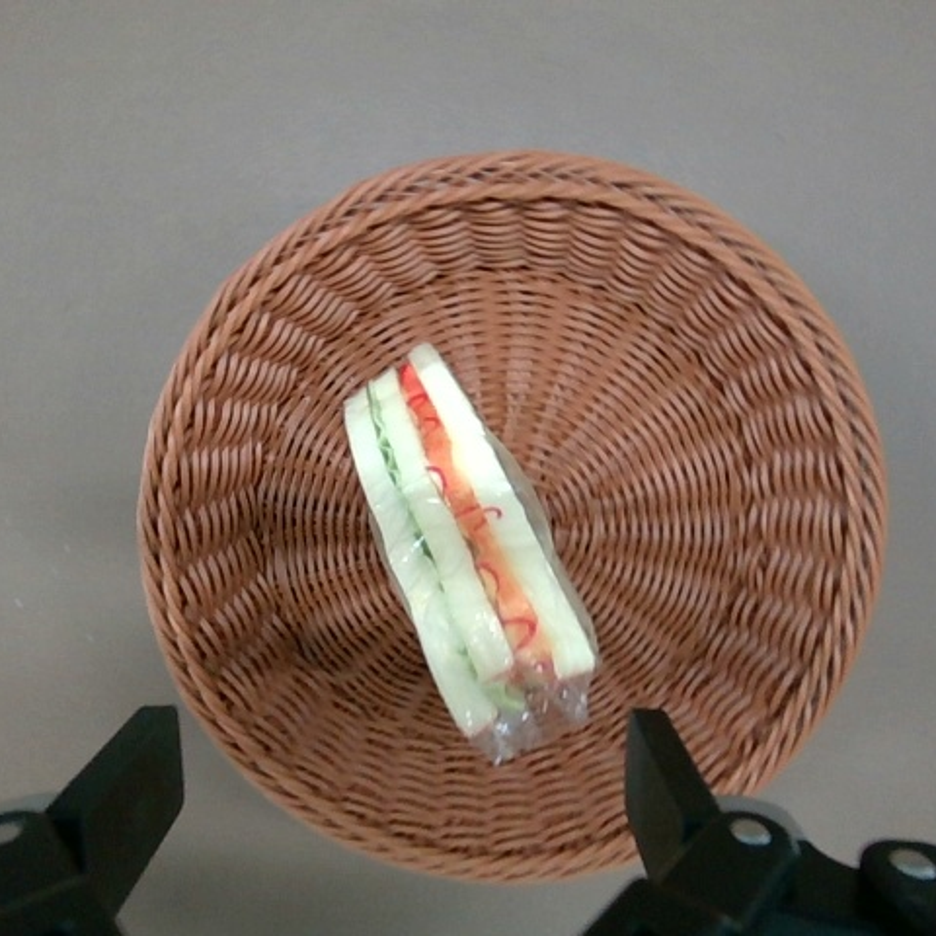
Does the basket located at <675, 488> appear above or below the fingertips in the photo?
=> above
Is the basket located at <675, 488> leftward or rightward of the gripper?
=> right
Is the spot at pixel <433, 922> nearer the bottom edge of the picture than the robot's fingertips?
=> yes
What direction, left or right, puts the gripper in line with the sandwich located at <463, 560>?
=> right
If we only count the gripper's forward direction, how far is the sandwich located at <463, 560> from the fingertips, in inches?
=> 3.3 in
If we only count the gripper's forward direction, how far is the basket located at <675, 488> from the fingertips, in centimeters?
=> 17.5 cm
